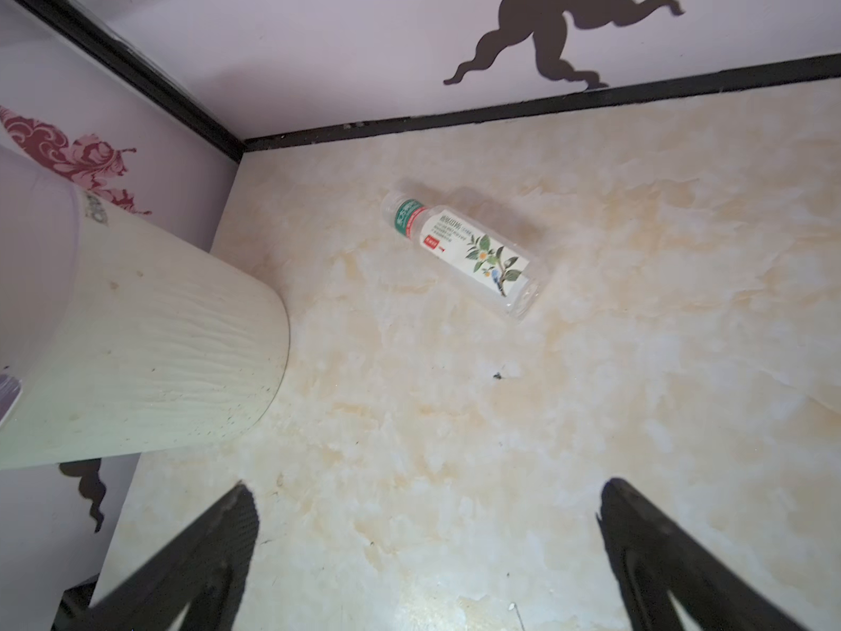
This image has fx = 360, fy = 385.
Estimate how far the cream bin at (154, 354) sits to the left or right of the gripper tips. [cm] -> Left by 24.6 centimetres
